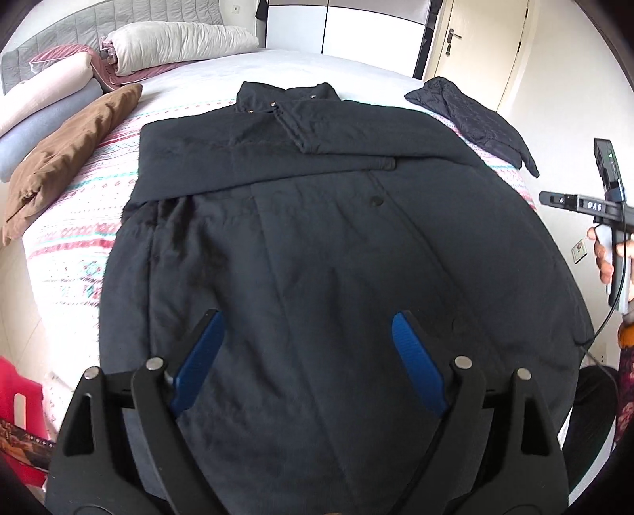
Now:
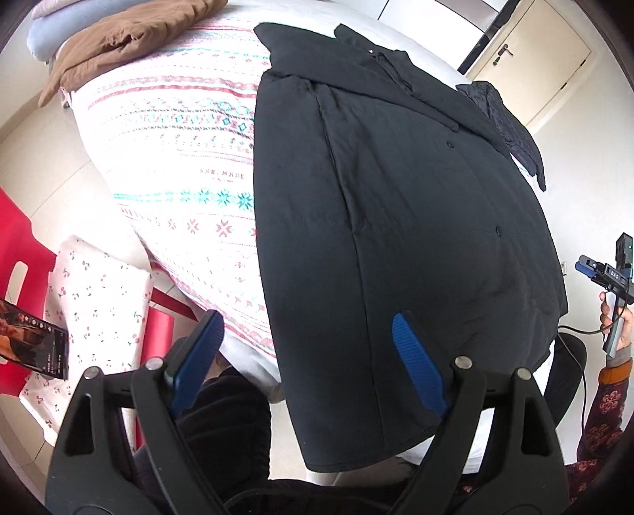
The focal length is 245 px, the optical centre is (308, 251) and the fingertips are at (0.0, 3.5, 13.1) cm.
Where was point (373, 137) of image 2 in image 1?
[231, 261]
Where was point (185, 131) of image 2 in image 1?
[66, 308]
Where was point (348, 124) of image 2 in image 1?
[181, 266]
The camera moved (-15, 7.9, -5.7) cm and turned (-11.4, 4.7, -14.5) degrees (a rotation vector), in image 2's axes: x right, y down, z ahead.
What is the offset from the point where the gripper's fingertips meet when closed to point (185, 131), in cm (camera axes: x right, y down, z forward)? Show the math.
In image 1: (66, 308)
Lens distortion: too large to triangulate
Depth ≈ 19.5 cm
Right of the camera ≈ -11.9 cm
Down from the camera ≈ -11.7 cm
From the fingertips = (right, down, depth) - fingertips = (-11.9, -11.7, 19.5) - (0.0, 3.5, 13.1) = (-11.9, -15.2, 6.4) cm
Between the fingers? no
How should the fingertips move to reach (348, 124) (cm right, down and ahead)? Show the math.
In image 1: (181, 266)
Lens distortion: too large to triangulate
Depth ≈ 22.1 cm
Right of the camera ≈ 4.0 cm
Down from the camera ≈ -12.9 cm
From the fingertips = (right, down, depth) - fingertips = (4.0, -12.9, 22.1) - (0.0, 3.5, 13.1) = (4.0, -16.4, 9.0) cm
Between the fingers? no
